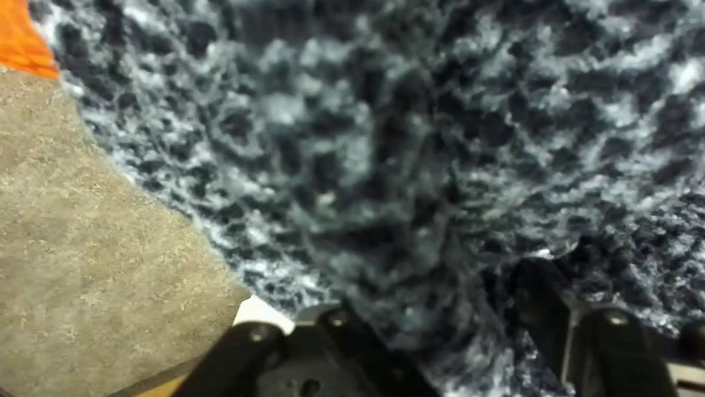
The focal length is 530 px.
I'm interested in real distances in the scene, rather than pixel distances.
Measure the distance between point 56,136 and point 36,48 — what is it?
144.2 centimetres

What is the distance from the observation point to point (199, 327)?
6.164ft

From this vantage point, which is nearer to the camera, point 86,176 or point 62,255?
point 86,176

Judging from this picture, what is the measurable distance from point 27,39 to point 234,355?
0.183 m

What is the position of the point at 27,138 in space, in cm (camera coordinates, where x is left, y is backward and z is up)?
(92.7, -149.8, 16.9)

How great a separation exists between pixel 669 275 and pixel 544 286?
0.077 meters

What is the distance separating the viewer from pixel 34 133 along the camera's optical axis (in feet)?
4.869

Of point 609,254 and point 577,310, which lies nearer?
point 577,310

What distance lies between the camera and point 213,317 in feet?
6.043

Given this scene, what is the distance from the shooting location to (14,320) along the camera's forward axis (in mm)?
2019

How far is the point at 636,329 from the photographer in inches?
4.68

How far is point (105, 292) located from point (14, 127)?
0.650 meters

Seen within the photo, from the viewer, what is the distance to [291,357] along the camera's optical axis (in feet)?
0.378

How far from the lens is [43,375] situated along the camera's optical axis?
223.0 centimetres

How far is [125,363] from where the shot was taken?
2.085 meters

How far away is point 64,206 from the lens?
1.631m

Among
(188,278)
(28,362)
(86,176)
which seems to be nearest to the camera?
(86,176)

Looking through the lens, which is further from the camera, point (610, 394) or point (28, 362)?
point (28, 362)

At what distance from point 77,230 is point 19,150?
29.9 centimetres

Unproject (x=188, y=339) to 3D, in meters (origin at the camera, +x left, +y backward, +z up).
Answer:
(0.612, -1.932, -0.528)

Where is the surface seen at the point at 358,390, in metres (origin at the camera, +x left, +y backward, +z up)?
(-0.001, -0.094, -0.035)

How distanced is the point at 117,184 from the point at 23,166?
0.291 metres

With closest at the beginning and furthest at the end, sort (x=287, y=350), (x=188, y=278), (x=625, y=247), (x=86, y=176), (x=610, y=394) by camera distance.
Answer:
(x=610, y=394) → (x=287, y=350) → (x=625, y=247) → (x=86, y=176) → (x=188, y=278)
